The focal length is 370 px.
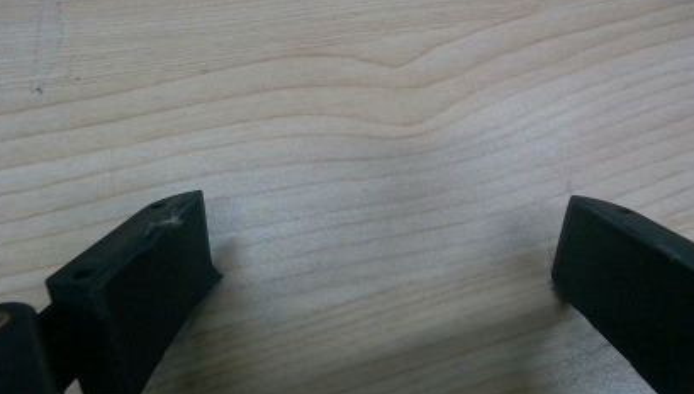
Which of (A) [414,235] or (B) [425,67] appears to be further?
(B) [425,67]

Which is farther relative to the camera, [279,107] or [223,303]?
[279,107]

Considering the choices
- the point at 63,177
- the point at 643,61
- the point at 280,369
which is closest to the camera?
the point at 280,369

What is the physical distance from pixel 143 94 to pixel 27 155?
0.125 feet

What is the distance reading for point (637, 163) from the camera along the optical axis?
0.366 feet

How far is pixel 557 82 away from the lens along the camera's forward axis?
0.125 metres

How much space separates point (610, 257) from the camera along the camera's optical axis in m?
0.067

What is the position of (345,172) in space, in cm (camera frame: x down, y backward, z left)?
(-0.7, -11.0, 0.1)

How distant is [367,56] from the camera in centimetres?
13.0

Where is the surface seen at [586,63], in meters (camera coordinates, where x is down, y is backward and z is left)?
(-0.047, -0.129, -0.085)

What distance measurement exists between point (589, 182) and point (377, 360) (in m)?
0.081

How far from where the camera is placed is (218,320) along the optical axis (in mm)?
92

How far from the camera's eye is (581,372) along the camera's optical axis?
3.42 inches

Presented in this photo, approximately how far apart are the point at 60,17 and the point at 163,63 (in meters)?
0.049

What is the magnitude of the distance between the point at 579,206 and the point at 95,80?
148 mm

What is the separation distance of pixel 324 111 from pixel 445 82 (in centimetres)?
4.3

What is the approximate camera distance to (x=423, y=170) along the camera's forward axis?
11.0 cm

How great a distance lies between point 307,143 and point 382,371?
0.067m

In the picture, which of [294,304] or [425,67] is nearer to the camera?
[294,304]

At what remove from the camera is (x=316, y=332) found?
0.091 m

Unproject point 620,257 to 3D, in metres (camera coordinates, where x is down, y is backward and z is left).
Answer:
(0.011, -0.065, -0.049)

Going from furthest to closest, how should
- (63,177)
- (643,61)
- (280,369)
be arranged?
(643,61) > (63,177) > (280,369)

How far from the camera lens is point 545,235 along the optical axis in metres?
0.102
